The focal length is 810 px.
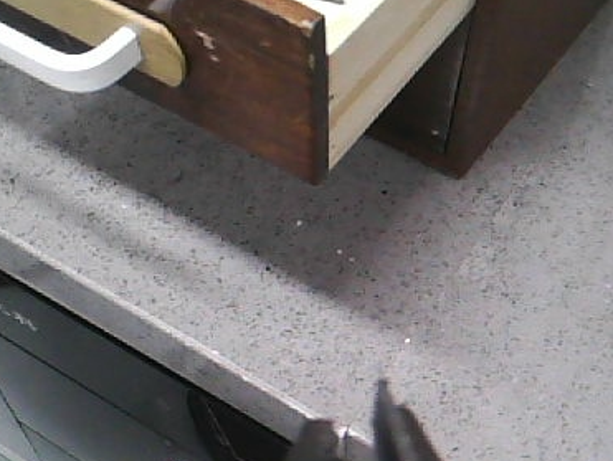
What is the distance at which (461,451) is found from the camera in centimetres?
36.6

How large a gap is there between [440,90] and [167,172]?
16.3 centimetres

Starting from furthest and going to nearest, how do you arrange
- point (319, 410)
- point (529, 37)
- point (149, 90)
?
point (529, 37) → point (319, 410) → point (149, 90)

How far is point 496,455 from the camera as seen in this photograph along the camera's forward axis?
14.37 inches

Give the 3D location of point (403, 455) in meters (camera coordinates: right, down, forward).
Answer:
(0.012, 0.027, 0.096)

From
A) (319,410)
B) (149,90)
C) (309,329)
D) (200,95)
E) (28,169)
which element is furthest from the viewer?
(28,169)

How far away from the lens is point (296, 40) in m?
0.27

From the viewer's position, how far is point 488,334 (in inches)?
15.94

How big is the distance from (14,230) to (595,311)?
31.2 centimetres

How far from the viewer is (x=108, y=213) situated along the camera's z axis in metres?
0.46

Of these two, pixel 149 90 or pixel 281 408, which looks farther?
pixel 281 408

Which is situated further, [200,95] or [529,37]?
[529,37]

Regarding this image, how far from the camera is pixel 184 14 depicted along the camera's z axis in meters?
0.29

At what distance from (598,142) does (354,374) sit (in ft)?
0.73

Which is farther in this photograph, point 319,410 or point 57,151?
point 57,151

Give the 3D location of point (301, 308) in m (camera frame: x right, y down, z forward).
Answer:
(-0.003, 0.040, 0.416)

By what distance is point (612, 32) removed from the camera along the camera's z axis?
56.3cm

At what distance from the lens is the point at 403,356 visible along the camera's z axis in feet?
1.30

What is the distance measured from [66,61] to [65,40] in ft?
0.17

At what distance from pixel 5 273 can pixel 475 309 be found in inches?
11.55

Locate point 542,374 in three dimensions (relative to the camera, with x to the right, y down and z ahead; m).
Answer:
(0.115, 0.070, 0.391)

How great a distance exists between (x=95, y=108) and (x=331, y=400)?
0.24 m

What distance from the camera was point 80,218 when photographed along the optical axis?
45.5cm
